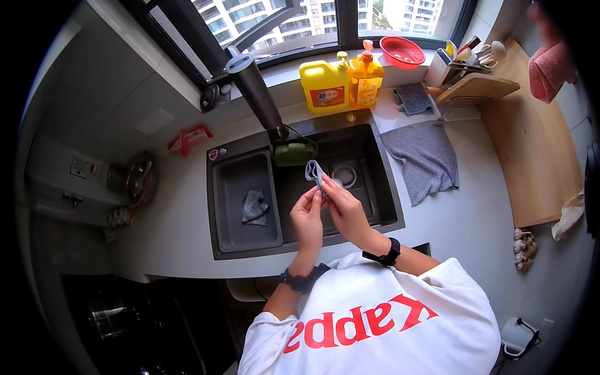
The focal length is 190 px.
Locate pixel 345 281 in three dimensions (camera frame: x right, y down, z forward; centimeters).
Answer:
(7.3, 17.0, 32.5)

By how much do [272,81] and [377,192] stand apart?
59.0cm

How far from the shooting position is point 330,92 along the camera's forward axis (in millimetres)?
550

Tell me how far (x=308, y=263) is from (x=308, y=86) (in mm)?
487

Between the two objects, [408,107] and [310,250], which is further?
[408,107]

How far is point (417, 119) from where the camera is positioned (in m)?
0.608

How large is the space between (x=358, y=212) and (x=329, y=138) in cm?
44.8

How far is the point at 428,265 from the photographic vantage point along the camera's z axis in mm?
314

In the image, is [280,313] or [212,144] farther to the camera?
[212,144]

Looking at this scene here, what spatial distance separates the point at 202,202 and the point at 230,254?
32.9 centimetres

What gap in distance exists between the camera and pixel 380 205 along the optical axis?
728mm

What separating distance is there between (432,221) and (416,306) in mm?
433

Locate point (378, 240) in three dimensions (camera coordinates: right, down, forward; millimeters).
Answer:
(138, 96, 345)

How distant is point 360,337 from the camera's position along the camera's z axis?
190mm

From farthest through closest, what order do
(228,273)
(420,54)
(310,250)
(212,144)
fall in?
(228,273) > (212,144) > (420,54) > (310,250)

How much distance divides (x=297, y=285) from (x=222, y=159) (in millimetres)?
572

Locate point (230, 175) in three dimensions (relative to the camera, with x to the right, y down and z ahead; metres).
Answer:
(-0.353, -0.067, 0.844)

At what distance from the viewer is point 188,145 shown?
712 mm

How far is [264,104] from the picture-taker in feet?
0.793

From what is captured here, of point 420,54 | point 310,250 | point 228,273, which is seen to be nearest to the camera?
point 310,250

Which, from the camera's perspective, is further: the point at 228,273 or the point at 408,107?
the point at 228,273

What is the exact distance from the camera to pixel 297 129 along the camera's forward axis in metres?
0.704

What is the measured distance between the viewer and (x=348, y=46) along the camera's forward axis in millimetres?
553
